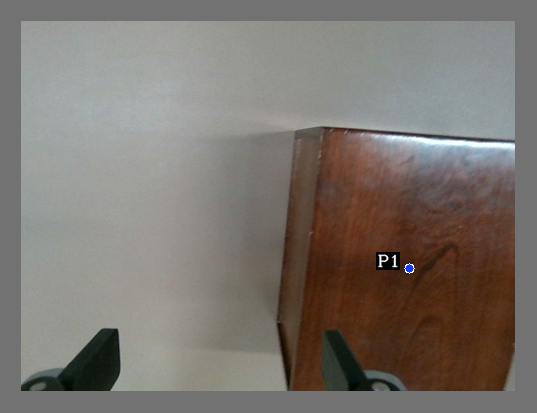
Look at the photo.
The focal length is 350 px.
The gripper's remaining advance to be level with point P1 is 0.22 metres.
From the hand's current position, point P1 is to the right.
